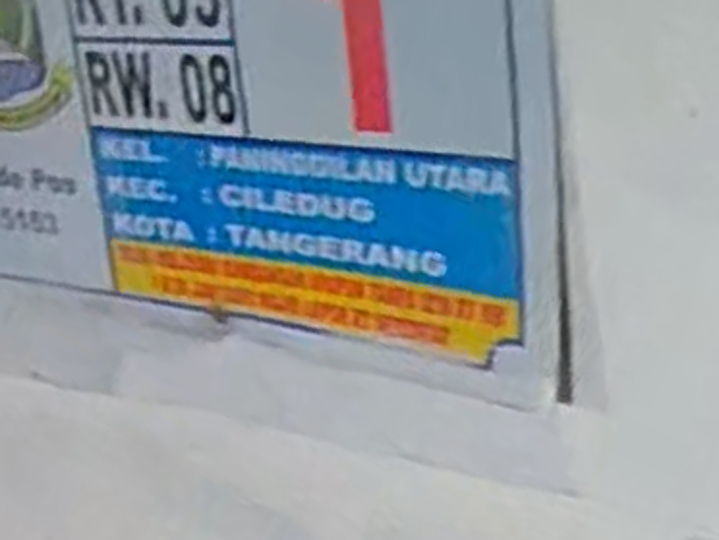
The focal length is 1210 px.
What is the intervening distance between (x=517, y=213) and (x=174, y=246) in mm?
126

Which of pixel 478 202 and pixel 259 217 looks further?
pixel 259 217

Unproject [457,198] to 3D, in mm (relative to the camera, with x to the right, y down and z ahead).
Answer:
(26, -19, 322)

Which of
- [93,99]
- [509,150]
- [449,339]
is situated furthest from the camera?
[93,99]

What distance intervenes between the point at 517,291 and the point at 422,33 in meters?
0.07

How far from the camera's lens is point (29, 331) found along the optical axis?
1.483ft

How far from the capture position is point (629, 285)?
1.026 feet

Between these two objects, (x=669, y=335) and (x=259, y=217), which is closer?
(x=669, y=335)

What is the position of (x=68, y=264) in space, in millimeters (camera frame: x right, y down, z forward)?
(-101, -2, 422)

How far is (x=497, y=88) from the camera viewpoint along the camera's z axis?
0.991ft

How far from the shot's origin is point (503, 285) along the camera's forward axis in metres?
0.32

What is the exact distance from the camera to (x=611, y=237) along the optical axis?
30.8cm

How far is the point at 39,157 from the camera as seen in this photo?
409 millimetres

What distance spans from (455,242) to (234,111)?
0.08 meters

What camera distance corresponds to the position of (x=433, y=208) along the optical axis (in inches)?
12.92

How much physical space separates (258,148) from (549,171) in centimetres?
9.4

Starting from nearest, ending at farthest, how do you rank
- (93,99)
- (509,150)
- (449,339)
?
(509,150)
(449,339)
(93,99)

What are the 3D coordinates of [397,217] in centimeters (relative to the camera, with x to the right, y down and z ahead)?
(1.0, -1.5, 33.5)

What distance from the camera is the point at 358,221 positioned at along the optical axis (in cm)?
34.4

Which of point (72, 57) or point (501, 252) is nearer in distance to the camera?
point (501, 252)

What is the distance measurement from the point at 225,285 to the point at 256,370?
0.112ft

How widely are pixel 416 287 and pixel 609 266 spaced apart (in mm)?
57

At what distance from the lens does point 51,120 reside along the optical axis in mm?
400
